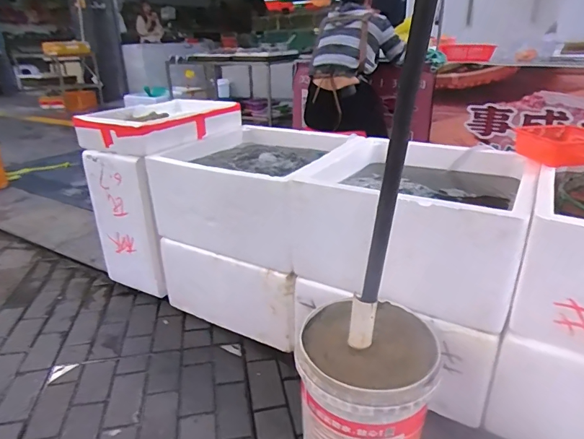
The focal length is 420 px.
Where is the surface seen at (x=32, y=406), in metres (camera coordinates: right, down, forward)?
(-0.821, 0.589, 1.323)

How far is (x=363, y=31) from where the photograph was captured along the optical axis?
2168 mm

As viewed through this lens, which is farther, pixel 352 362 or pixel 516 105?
pixel 516 105

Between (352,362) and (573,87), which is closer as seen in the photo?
(352,362)

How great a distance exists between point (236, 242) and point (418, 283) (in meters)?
0.62

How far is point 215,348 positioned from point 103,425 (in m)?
0.42

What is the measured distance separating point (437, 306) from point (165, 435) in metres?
0.80

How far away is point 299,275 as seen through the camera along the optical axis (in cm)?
125.6

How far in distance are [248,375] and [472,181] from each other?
0.98m

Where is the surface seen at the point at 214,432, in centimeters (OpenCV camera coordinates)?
(-21.1, 57.7, 113.9)

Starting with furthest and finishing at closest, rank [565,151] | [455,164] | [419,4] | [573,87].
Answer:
1. [573,87]
2. [455,164]
3. [565,151]
4. [419,4]

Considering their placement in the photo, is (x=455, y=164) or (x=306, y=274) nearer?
(x=306, y=274)

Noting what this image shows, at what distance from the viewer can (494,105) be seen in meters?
2.19

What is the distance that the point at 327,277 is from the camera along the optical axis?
47.28 inches

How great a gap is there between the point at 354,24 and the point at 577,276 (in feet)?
6.28

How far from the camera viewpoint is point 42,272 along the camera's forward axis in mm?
2411

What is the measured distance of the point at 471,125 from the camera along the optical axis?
226.5cm

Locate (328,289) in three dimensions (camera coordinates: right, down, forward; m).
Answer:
(0.106, 0.203, 1.224)

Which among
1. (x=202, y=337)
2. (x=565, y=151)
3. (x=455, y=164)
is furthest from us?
(x=202, y=337)

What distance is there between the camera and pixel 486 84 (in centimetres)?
217.4

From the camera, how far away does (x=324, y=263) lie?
1186 mm

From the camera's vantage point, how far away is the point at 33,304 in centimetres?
200.0

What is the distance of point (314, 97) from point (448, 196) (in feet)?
4.47
